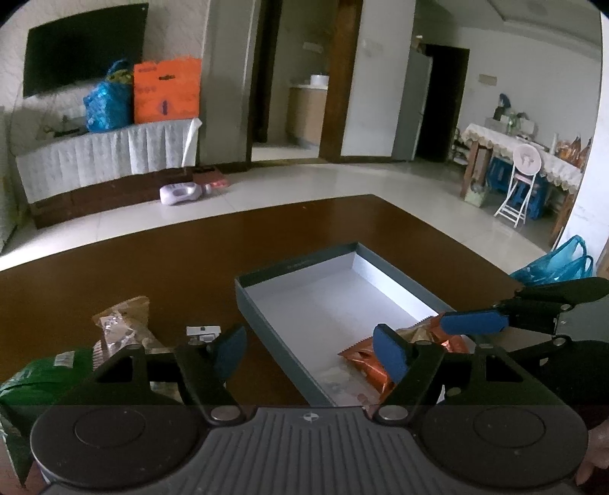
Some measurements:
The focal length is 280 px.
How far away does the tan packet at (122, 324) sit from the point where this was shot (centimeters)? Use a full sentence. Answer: The range from the camera to the tan packet at (122, 324) is 20.9 centimeters.
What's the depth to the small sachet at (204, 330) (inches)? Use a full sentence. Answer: The distance between the lens and the small sachet at (204, 330) is 10.2 inches.
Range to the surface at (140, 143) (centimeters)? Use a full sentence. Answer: Seen from the camera, the surface at (140, 143) lies at a depth of 136.1 centimeters.
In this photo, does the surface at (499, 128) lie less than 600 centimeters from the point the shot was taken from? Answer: Yes.
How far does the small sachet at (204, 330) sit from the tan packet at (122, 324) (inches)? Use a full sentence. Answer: The estimated distance from the small sachet at (204, 330) to the tan packet at (122, 324) is 3.3 inches.
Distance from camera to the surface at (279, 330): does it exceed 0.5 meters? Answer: No.
